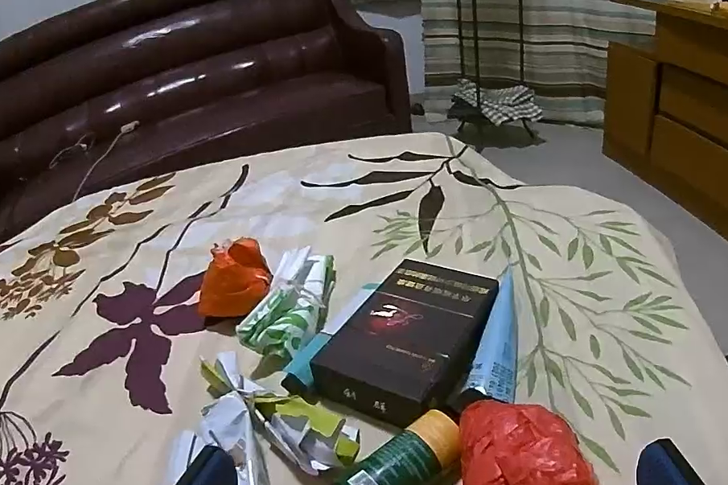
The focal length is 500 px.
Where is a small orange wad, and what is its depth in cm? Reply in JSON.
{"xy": [235, 277], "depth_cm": 24.8}
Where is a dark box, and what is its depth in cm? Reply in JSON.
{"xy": [408, 341], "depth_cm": 21.6}
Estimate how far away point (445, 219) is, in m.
0.339
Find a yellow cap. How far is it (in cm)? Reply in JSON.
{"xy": [437, 436], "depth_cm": 17.6}
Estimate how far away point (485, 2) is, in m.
1.818
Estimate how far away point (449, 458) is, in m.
0.176
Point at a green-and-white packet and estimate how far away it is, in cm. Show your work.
Pixel: (287, 313)
Edges: (270, 290), (323, 324)
Size in pixels = sqrt((323 - 270)^2 + (324 - 290)^2) = 63 px
Actual size ≈ 3.3 cm
Depth = focal length * actual size / size in pixels = 500 * 3.3 / 63 = 26.2 cm
